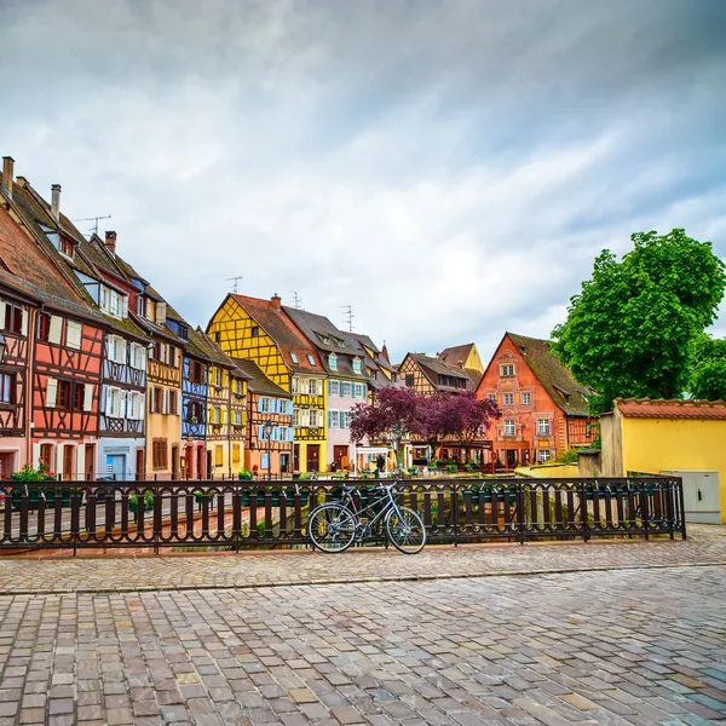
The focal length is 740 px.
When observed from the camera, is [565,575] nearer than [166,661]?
No

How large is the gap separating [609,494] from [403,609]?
6.21 metres

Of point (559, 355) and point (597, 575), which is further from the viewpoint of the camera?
point (559, 355)

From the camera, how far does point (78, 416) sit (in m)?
29.0

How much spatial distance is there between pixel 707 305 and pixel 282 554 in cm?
2807

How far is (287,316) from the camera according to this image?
63656mm

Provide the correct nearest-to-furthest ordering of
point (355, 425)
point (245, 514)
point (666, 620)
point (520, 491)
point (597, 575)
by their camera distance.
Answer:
1. point (666, 620)
2. point (597, 575)
3. point (520, 491)
4. point (245, 514)
5. point (355, 425)

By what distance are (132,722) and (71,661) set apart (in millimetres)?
1394

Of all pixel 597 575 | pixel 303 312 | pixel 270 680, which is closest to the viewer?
pixel 270 680

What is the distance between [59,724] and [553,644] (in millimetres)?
3561

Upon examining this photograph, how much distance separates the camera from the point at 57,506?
418 inches

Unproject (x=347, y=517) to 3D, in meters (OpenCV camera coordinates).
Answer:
(-0.23, 2.33, 11.21)

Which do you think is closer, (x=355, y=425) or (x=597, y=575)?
(x=597, y=575)

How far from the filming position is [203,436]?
43.8 m

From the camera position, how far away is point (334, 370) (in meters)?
62.5

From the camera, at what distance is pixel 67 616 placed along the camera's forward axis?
6.70 metres

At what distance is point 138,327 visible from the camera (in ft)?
117

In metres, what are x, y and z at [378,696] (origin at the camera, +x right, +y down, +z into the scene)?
(0.09, 2.03, 4.52)

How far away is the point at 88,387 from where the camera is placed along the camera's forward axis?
2986cm

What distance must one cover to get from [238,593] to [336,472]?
4834 cm

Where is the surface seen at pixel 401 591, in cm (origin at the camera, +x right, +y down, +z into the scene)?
(42, 251, 818)

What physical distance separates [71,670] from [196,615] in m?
1.91

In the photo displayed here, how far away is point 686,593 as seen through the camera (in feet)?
26.0
